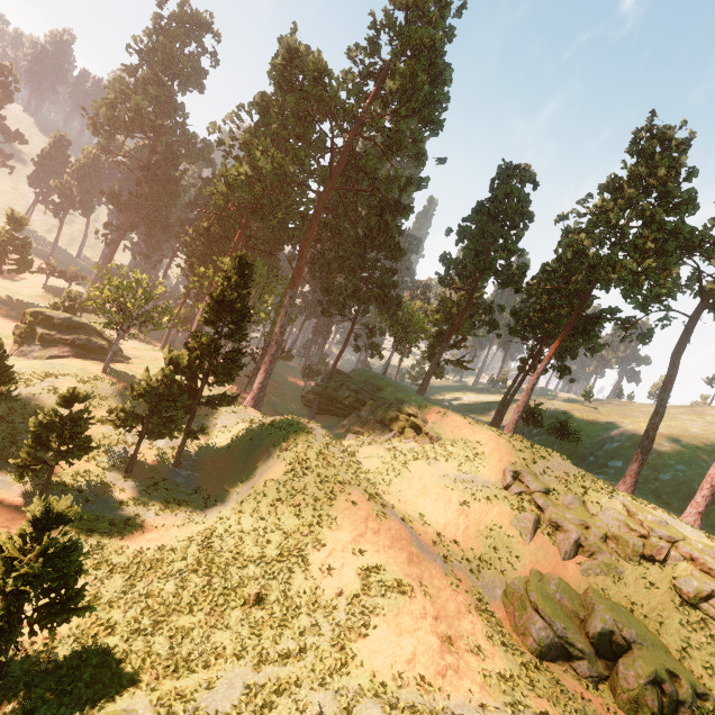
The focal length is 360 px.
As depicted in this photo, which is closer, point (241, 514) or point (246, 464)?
point (241, 514)

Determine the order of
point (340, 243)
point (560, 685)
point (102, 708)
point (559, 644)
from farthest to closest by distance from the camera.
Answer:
1. point (340, 243)
2. point (559, 644)
3. point (560, 685)
4. point (102, 708)

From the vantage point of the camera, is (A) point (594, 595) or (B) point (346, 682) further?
(A) point (594, 595)

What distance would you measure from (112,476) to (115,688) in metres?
14.6

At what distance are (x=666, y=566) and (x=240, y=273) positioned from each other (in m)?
31.2

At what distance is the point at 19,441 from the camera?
72.6 ft

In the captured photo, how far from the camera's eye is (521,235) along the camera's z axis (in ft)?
131

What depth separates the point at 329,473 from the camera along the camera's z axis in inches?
893

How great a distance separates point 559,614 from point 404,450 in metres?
14.7

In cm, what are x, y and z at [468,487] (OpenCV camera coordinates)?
(800, 940, 2601)

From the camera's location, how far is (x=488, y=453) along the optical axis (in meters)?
28.9

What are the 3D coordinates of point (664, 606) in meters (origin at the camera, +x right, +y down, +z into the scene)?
(16.14, 13.09, 18.92)

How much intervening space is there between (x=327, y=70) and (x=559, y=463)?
39.4 metres

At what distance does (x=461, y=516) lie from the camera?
24.3 metres

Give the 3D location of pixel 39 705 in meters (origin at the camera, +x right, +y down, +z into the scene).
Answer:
(-9.18, 10.07, 10.42)

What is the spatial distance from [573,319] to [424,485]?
20.8 m

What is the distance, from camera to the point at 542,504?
80.2 feet

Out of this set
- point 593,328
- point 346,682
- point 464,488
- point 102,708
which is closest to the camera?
point 102,708

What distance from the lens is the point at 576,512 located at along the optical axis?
23867mm

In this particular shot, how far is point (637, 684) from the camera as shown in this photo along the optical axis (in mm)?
15664

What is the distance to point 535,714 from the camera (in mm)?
13334

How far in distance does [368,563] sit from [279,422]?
13.7m

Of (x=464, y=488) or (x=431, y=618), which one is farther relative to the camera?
(x=464, y=488)
